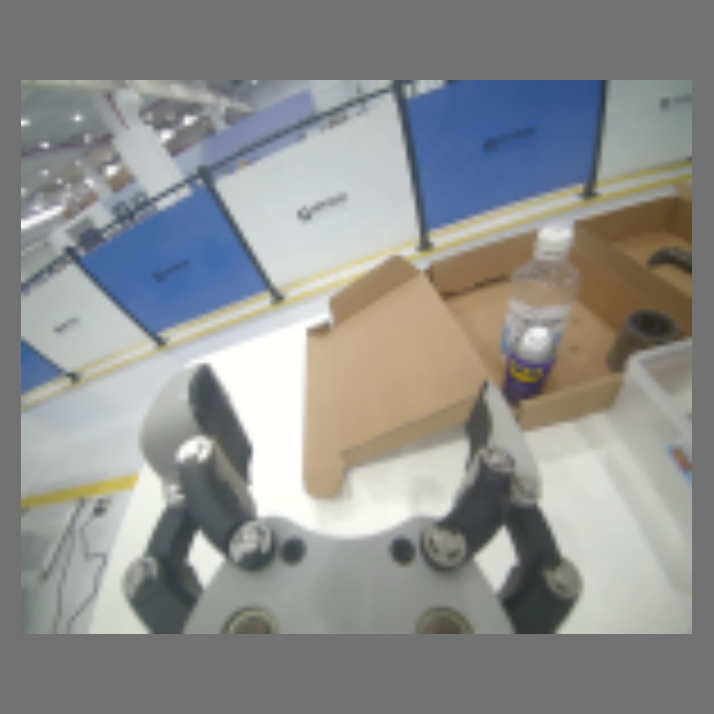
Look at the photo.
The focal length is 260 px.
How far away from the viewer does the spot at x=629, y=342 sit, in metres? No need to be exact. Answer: approx. 0.3 meters
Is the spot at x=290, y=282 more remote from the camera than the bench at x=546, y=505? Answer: yes
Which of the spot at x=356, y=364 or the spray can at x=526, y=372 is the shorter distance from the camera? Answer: the spray can at x=526, y=372
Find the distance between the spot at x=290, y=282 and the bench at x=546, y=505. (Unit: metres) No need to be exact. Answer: approx. 2.6 meters
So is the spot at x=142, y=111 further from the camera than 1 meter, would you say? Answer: yes
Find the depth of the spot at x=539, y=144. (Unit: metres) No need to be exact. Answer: approx. 2.0 meters
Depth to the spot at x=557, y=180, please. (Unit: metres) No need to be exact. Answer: approx. 2.2 meters
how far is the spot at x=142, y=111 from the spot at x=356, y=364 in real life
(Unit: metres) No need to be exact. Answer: approx. 4.0 meters
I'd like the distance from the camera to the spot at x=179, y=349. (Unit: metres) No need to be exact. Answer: approx. 2.5 meters
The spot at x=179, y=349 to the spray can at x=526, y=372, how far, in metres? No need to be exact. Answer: approx. 2.9 meters
